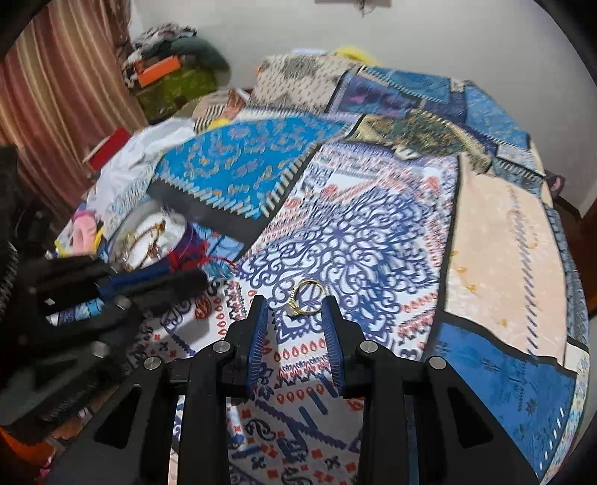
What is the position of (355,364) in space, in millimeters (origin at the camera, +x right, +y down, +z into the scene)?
(23, 42, 71)

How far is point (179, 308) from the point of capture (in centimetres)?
13.8

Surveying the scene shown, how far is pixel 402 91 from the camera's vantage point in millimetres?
445

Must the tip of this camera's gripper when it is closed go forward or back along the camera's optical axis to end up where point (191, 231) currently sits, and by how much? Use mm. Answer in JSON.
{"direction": "forward", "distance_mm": 59}

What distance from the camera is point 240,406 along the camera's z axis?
9.3 cm

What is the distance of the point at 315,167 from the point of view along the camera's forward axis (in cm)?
24.0

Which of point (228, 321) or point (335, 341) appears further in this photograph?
point (228, 321)

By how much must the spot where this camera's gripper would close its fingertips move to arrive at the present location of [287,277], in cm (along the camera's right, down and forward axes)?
(-0.3, -1.9, 0.6)

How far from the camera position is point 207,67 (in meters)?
1.19

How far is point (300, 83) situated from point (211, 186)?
1.245ft

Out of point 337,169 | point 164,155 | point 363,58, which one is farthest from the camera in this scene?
point 363,58

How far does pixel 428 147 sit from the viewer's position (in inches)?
11.21

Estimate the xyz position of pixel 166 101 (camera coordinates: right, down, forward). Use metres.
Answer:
(-0.819, -0.959, 1.138)

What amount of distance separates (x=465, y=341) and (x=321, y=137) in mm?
299

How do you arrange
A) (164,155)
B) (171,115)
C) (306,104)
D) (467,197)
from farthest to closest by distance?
1. (171,115)
2. (306,104)
3. (164,155)
4. (467,197)

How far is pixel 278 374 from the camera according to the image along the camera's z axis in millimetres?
105

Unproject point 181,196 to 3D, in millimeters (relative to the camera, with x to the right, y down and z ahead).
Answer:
(-132, -61, 252)

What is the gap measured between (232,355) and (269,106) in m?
0.55

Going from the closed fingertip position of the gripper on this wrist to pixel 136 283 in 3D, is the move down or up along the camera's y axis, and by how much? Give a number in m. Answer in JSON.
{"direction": "up", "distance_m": 0.019}

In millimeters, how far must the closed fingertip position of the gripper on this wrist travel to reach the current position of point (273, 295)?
14

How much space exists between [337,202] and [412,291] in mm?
104

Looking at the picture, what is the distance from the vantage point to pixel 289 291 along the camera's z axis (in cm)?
13.1

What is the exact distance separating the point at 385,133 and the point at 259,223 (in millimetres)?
250

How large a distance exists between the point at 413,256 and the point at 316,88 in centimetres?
48.2

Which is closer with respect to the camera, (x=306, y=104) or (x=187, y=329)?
(x=187, y=329)

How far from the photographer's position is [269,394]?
0.10 metres

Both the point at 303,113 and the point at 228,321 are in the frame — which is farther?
the point at 303,113
